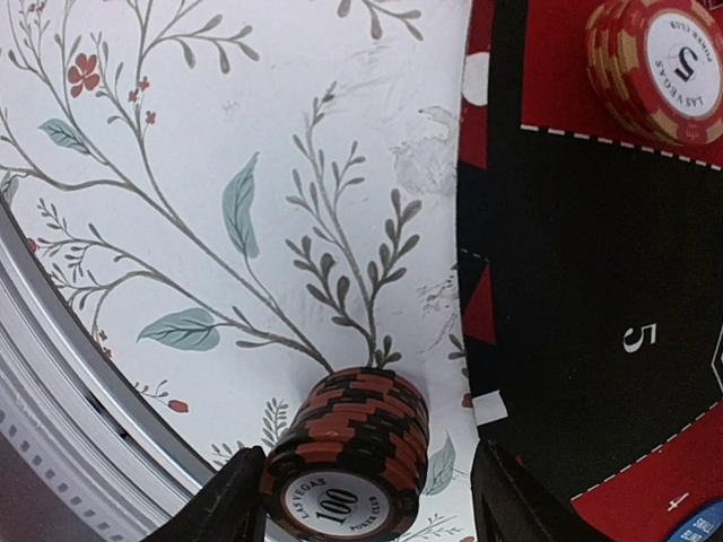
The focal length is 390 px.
Query: Estimate depth: pixel <149, 388>. I need it in cm. Answer in JSON.
Result: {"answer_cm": 12.2}
Query: i need the depth for pixel <328, 217>
I need it in cm. Answer in JSON.
Result: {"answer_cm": 10.0}
Query: Estimate depth: pixel <54, 98>. I need it in cm. Answer in JSON.
Result: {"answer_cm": 9.5}
Query: I want to know how far pixel <379, 33> is from the camera. I need it in cm. Answer in JSON.
Result: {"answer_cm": 8.5}
Query: Find the depth of pixel <522, 413>. I need it in cm. Answer in JSON.
Result: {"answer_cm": 10.9}
Query: Pixel <202, 125> and pixel <379, 33>: distance (cm)? Answer in JSON.
Result: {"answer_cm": 5.3}
